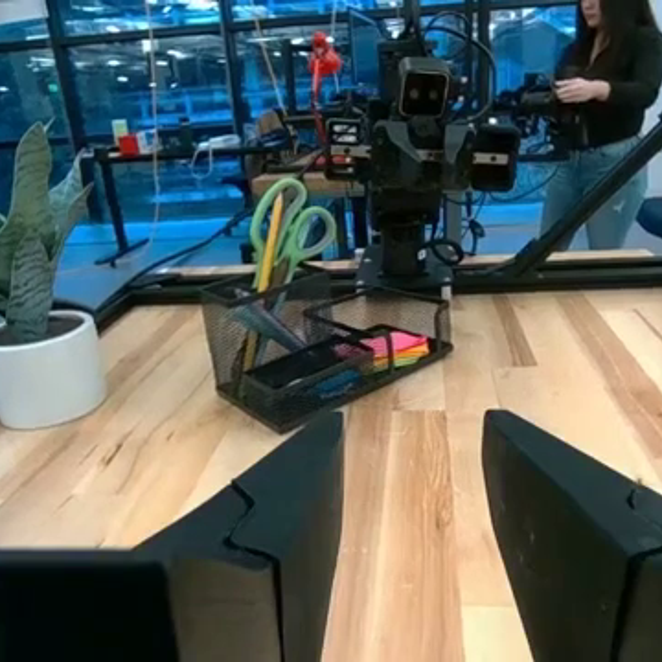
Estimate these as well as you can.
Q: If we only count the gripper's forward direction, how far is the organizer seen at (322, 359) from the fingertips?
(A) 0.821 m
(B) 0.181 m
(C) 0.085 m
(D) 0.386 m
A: D
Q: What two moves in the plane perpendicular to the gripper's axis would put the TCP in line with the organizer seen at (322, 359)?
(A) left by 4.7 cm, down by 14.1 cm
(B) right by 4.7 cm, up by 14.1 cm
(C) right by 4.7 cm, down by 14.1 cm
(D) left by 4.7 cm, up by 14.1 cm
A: A
